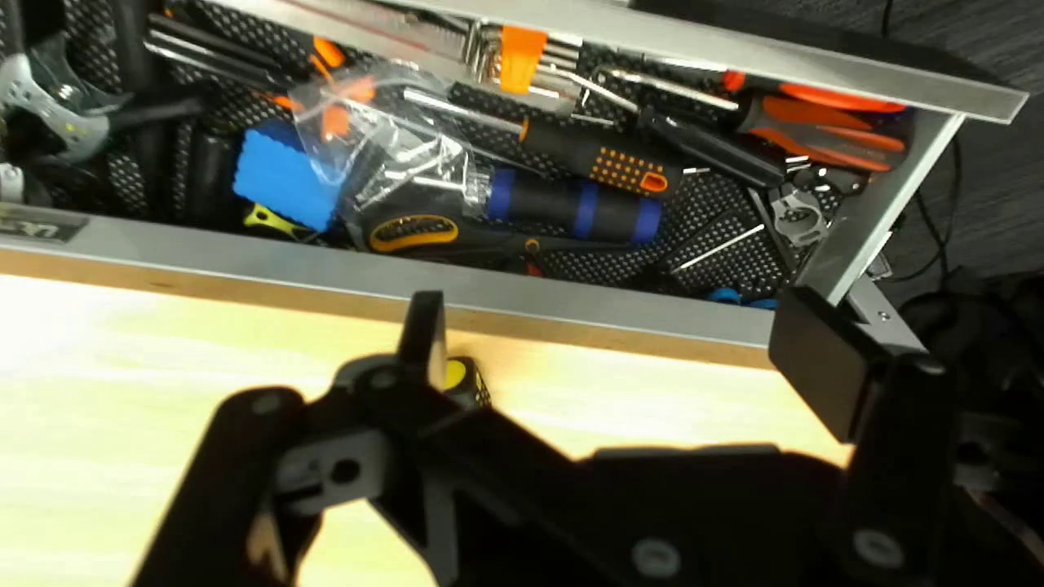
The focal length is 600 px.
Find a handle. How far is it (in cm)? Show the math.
Location: (603, 156)
Opposite edges: (522, 132), (682, 179)
Span in pixels = √((682 - 522)² + (179 - 132)²) = 167 px
Real span ≈ 12.4 cm
Distance from the camera = focal length · real span / span in pixels = 600 · 12.4 / 167 = 44.6 cm
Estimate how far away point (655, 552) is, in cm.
6.8
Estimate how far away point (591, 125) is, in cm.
43.3
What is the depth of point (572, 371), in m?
0.384
